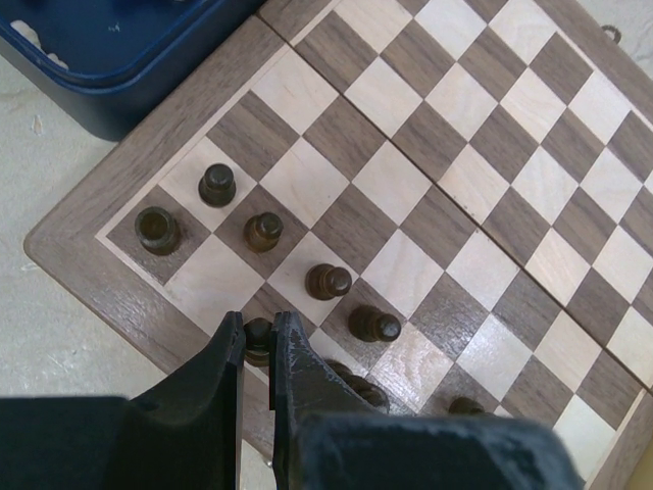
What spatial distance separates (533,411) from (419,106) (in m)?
0.157

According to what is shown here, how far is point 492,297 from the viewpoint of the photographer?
21.7 centimetres

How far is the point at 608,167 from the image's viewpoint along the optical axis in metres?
0.247

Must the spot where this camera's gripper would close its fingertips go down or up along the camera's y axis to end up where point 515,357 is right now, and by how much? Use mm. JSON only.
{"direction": "down", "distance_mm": 28}

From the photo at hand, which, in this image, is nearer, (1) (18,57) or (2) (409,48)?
(1) (18,57)

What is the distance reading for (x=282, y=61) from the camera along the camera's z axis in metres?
0.199

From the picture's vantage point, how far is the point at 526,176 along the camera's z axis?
231 millimetres

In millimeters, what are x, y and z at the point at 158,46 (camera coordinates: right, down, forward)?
(-60, -71, 152)

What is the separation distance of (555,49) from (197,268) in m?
0.222

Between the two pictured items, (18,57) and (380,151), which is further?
(380,151)

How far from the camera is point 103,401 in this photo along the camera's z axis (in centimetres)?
3.4

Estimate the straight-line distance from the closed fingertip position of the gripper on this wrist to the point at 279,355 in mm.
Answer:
46

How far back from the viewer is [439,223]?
21.3 cm

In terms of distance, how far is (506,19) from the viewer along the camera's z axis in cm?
23.9

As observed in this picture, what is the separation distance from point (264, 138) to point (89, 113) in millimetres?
72

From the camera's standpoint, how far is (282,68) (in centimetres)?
19.8

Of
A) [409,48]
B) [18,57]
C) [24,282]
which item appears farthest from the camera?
[409,48]

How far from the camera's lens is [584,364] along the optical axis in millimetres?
228

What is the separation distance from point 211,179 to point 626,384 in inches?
9.04

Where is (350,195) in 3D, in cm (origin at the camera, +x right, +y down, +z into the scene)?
(1.0, -2.2, 20.1)

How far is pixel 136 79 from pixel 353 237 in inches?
4.28

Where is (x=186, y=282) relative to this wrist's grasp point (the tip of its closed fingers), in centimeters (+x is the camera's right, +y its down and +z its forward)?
(-3.8, -1.1, 3.0)

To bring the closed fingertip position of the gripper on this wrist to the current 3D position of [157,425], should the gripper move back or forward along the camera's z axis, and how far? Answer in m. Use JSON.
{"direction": "back", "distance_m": 0.107}

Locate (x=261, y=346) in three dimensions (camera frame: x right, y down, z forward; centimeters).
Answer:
(-2.0, 3.1, 13.3)

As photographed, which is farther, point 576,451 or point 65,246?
point 576,451

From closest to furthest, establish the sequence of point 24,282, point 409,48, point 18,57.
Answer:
point 18,57
point 24,282
point 409,48

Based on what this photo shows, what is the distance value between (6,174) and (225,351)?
15.4cm
